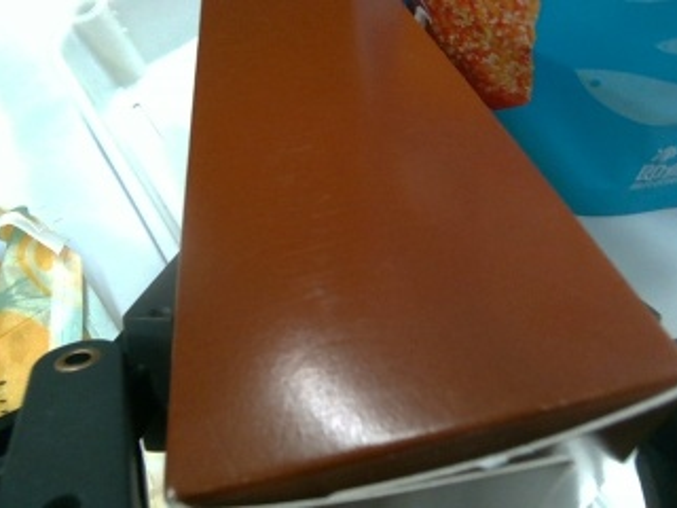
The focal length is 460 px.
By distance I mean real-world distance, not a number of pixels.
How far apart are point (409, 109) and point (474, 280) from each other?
0.138 ft

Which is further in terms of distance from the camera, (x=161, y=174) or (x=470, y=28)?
(x=161, y=174)

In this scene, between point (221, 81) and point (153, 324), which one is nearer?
point (153, 324)

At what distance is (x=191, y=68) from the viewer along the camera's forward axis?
0.223 meters

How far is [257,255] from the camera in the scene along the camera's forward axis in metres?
0.071

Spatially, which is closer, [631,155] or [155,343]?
[155,343]

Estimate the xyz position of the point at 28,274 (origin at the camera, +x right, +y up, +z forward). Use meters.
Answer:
(-0.086, -0.006, 0.128)

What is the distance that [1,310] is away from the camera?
0.122 meters

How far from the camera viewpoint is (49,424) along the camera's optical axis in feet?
0.209

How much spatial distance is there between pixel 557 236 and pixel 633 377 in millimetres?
23

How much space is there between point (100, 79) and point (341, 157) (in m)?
0.180

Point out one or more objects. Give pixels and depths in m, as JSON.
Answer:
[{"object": "brown box", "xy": [352, 244], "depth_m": 0.071}]

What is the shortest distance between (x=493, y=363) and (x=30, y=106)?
0.879ft

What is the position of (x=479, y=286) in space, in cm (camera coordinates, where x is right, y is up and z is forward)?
(2.0, -0.5, 6.5)

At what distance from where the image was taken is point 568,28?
103 millimetres

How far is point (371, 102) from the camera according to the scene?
94 mm

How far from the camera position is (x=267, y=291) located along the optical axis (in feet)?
0.220

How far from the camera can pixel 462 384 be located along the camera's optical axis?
0.057 m
